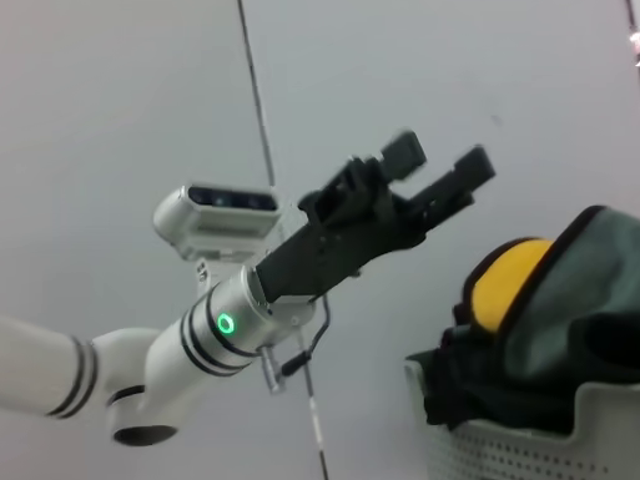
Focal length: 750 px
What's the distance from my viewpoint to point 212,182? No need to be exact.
Maybe 0.75 metres.
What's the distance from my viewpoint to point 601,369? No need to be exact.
Maybe 0.41 metres.
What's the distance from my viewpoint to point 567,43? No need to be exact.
Maybe 0.78 metres.
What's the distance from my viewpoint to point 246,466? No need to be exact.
Maybe 0.74 metres.
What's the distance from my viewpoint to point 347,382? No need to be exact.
Maybe 0.75 metres.
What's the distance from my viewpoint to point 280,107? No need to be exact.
Maybe 0.76 metres.
